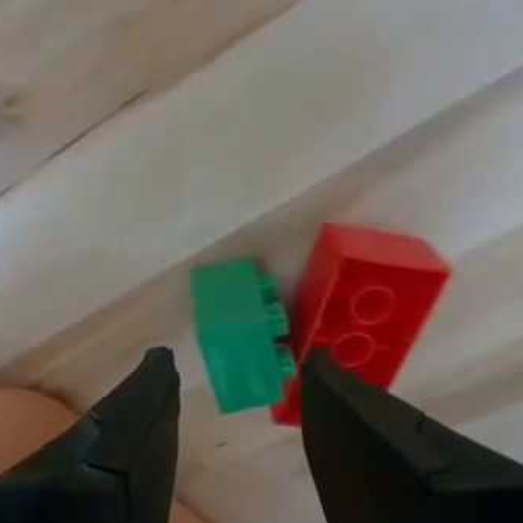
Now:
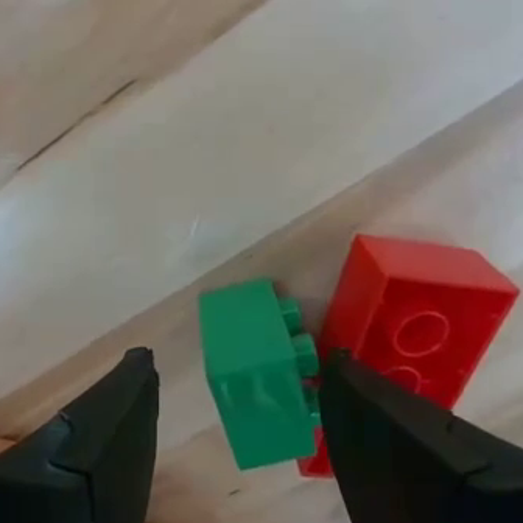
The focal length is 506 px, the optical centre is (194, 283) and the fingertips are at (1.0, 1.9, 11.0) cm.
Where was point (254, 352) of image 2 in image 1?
[236, 319]
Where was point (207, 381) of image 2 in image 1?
[198, 343]
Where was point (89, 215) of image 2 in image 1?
[103, 200]
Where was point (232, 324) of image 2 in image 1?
[218, 291]
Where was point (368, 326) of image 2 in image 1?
[327, 296]
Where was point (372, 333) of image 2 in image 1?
[331, 303]
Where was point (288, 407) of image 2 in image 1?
[264, 365]
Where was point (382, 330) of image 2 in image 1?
[339, 301]
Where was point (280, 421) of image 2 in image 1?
[257, 375]
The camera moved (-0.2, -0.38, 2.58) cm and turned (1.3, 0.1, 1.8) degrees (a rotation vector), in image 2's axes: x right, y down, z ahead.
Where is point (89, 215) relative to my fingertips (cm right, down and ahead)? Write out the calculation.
Same point in image 1: (103, 200)
Lens distortion: small, but the point shifts too little to triangulate reliably
Depth by eye: about 11.7 cm
Right of the camera = (x - centre x) * depth / focal length = (89 - 194) * 11.7 / 506 = -2.4 cm
Down from the camera = (y - centre y) * depth / focal length = (215 - 283) * 11.7 / 506 = -1.6 cm
Offset = (right, down, depth) - fingertips = (-2.4, -1.6, 11.7) - (1.0, 1.9, 11.0) = (-3.4, -3.5, 0.7) cm
Would closing now pinch that exact spot? no
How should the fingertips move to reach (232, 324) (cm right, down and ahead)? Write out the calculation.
Same point in image 1: (218, 291)
Lens distortion: small
With the camera's turn undone = (218, 291) rotated by (-1.3, -0.1, -1.8) degrees = (218, 302)
Disparity in y = 302 - 324 = -22 px
Pixels from centre = 302 - 283 = 19 px
Depth = (focal length * move down - pixels from centre * move ahead) / disparity = (506 * (-0.38) - 19 * 2.58) / (-22) = (-192.28 - 49.02) / (-22) = -241.3 / (-22) = 11.0 cm
Right of the camera = (x - centre x) * depth / focal length = (232 - 194) * 11.0 / 506 = 0.8 cm
Down from the camera = (y - centre y) * depth / focal length = (324 - 283) * 11.0 / 506 = 0.9 cm
Offset = (right, down, depth) - fingertips = (0.8, 0.9, 11.0) - (1.0, 1.9, 11.0) = (-0.2, -1.0, 0.0) cm
Would closing now pinch that exact spot? yes
